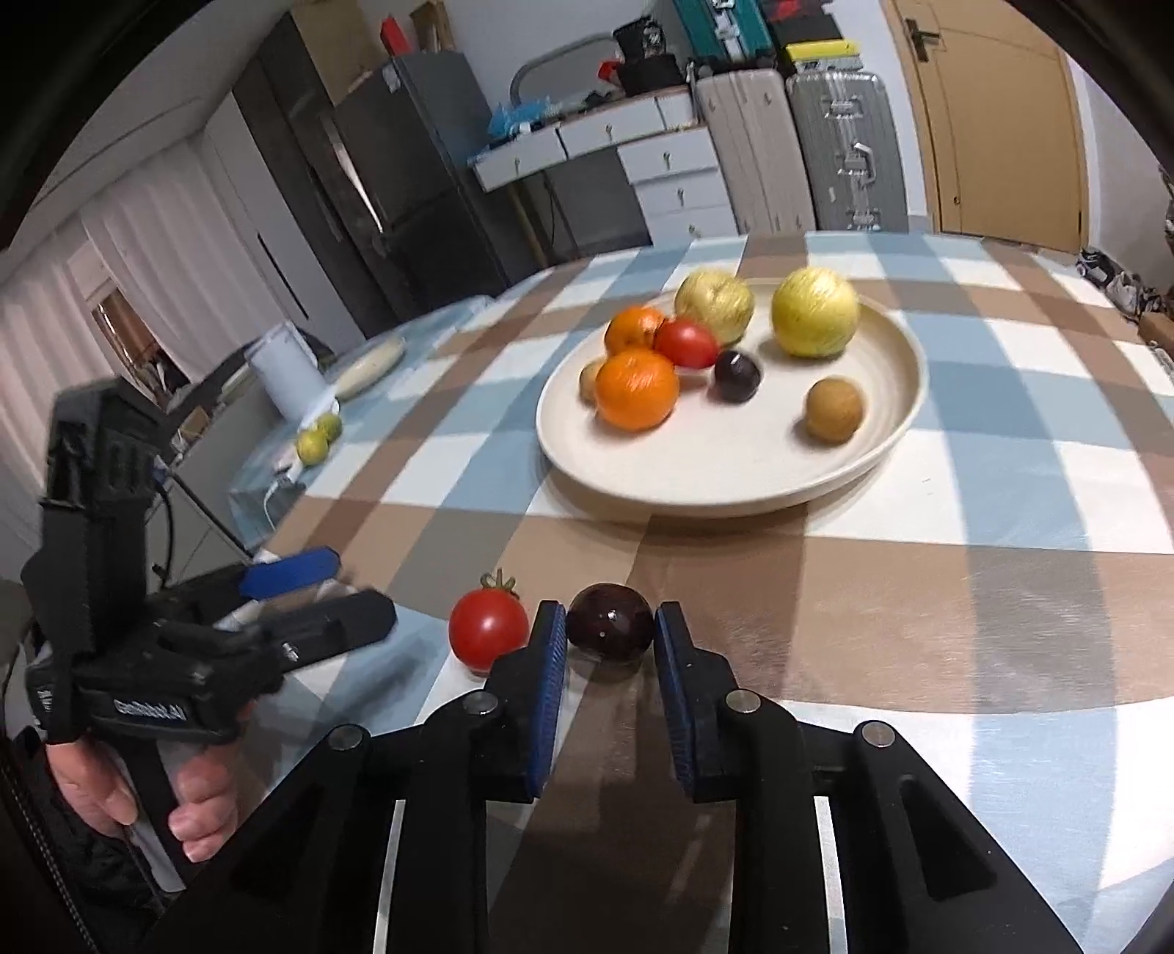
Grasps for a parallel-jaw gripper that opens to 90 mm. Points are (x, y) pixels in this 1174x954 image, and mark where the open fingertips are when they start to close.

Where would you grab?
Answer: [[790, 447], [875, 410]]

